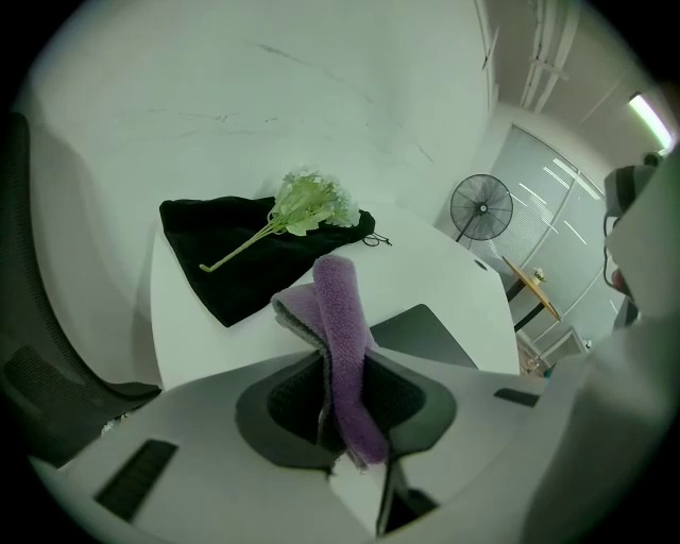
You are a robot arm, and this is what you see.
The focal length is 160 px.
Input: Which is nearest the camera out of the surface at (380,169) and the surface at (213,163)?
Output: the surface at (213,163)
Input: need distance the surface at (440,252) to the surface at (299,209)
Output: about 41.6cm
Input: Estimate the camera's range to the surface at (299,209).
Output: about 23.3cm
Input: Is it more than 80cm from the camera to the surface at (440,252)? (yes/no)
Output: no
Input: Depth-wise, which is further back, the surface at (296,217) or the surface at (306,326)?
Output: the surface at (296,217)
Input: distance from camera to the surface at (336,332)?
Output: about 8.7cm
